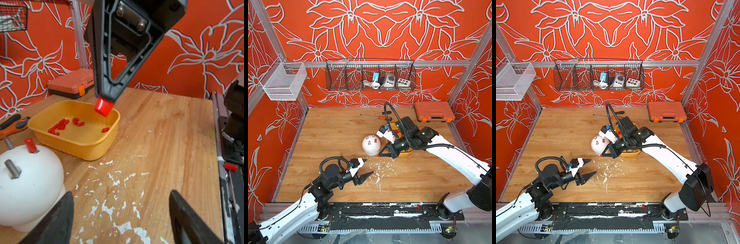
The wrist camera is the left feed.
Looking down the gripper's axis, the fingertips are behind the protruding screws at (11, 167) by 2.9 inches.
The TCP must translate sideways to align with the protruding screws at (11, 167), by 5.7 inches left.
